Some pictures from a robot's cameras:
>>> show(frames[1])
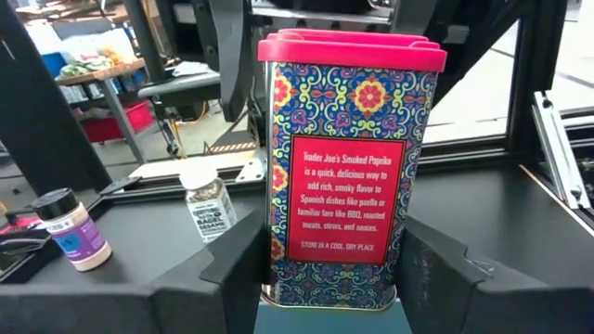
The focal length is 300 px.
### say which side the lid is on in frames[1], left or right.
left

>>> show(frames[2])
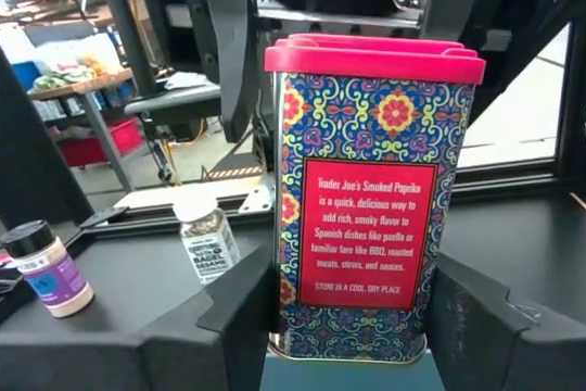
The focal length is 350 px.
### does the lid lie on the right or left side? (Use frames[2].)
left

